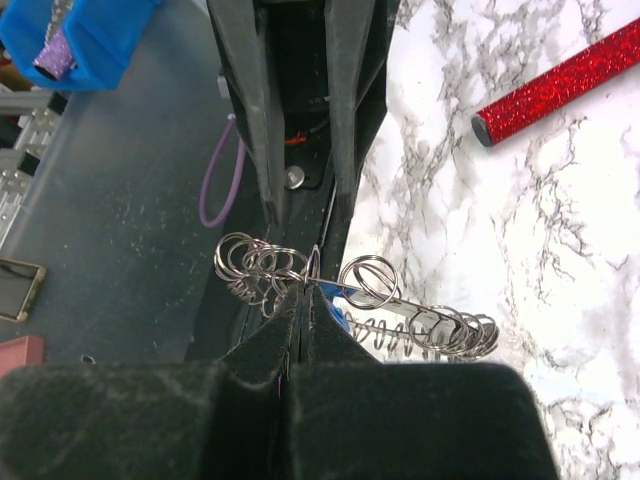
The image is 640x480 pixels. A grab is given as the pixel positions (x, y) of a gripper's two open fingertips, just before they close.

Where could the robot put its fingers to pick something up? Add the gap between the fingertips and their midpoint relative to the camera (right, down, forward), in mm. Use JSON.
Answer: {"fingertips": [[463, 342], [480, 301]], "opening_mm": 41, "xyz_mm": [137, 73, 359]}

